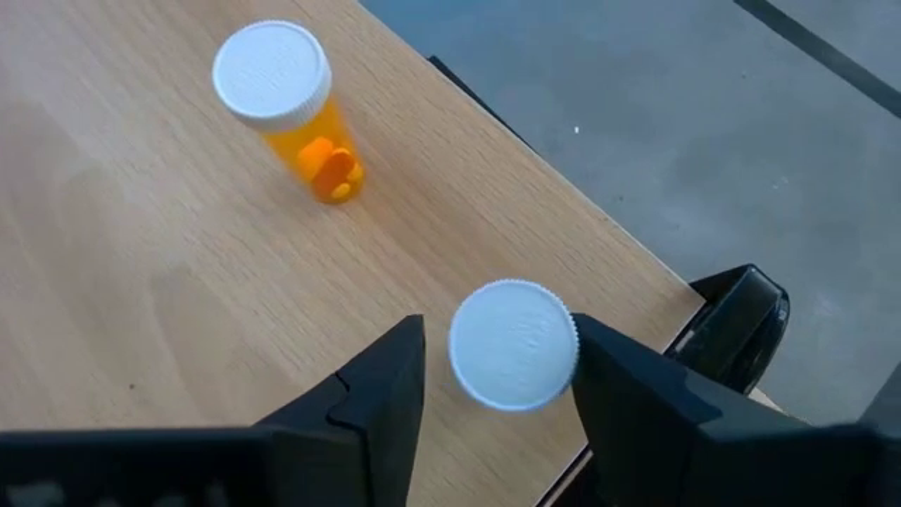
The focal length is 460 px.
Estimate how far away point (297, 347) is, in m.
0.151
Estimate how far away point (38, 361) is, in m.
0.148
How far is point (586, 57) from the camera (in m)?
1.333
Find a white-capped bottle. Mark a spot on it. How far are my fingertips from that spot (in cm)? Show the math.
Where the fingertips would meet: at (503, 332), depth: about 10.9 cm
White-capped bottle: at (513, 345), depth: about 9.0 cm
Ahead = object depth - fingertip depth = 9.0 - 10.9 = -1.9 cm
Right of the fingertips: about 0.0 cm
Down from the fingertips: about 0.0 cm
Straight-line distance = sqrt(ahead^2 + right^2 + down^2) = sqrt((-1.9)^2 + 0.0^2 + 0.0^2) = 1.9 cm
